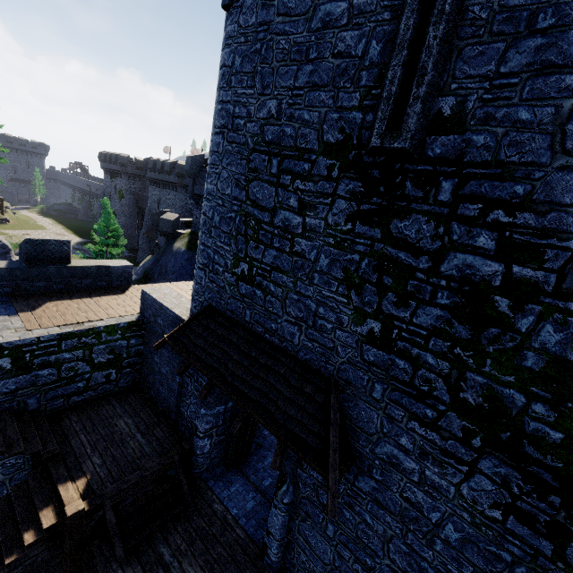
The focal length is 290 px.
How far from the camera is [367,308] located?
519cm

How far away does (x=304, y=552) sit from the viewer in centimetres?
666

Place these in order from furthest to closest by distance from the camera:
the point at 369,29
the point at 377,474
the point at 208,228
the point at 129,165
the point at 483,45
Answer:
the point at 129,165 > the point at 208,228 > the point at 377,474 > the point at 369,29 > the point at 483,45

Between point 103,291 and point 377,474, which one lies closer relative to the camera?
point 377,474

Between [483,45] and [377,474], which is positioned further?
[377,474]

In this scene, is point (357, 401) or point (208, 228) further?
point (208, 228)

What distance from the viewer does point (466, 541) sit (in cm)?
446

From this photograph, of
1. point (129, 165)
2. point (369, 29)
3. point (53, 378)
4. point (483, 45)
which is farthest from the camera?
point (129, 165)

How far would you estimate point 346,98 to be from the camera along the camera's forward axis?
16.8 feet

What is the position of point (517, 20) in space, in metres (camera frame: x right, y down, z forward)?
(2.91, -3.35, 3.61)

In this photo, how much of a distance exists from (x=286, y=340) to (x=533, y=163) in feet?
16.6

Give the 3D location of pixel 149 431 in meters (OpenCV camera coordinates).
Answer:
(-4.47, 4.71, 9.33)

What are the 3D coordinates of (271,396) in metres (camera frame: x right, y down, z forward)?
(-0.32, 2.36, 6.17)

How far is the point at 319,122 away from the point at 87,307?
33.1 feet

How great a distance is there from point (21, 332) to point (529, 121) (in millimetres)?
12150

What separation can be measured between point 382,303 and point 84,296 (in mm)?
11426

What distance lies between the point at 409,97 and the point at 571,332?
3902mm

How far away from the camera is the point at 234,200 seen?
7.20 m

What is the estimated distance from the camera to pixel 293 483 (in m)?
6.67

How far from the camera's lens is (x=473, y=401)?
14.0 ft

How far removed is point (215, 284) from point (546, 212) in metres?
6.87

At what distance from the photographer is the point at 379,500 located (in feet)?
17.6

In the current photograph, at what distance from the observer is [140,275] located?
27.2 meters
